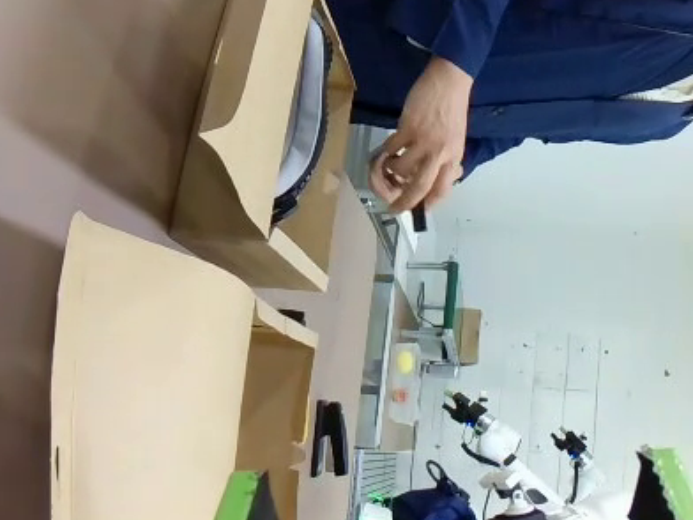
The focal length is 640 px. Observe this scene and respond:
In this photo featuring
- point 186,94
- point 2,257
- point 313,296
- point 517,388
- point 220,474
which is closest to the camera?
point 2,257

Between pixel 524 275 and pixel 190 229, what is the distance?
359.0cm

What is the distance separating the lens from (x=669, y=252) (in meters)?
3.743

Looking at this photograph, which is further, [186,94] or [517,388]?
[517,388]

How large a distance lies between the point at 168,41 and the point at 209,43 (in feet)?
0.236

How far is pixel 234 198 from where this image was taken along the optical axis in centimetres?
49.6

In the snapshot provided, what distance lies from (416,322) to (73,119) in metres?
2.385

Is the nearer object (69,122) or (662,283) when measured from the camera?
(69,122)

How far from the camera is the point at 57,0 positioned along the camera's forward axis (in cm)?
34.0

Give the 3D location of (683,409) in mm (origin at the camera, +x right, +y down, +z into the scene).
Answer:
(2047, 897, 3461)

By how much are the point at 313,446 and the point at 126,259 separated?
68.6 cm

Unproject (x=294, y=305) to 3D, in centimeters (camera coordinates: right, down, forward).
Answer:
(-6.7, 5.7, 81.7)

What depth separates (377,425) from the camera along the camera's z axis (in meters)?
2.239

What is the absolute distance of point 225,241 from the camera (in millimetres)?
506

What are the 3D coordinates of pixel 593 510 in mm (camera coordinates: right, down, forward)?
(335, 343, 787)

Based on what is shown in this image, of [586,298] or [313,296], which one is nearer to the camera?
[313,296]

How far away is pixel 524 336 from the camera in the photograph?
3.774 metres

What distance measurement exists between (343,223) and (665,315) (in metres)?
3.305

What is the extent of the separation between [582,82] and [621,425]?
10.763 feet

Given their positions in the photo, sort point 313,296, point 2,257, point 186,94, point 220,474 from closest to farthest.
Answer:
point 2,257 < point 220,474 < point 186,94 < point 313,296

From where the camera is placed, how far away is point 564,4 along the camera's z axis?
70.0 cm

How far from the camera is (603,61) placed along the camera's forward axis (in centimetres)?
74.0

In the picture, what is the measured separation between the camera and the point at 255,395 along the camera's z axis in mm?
634
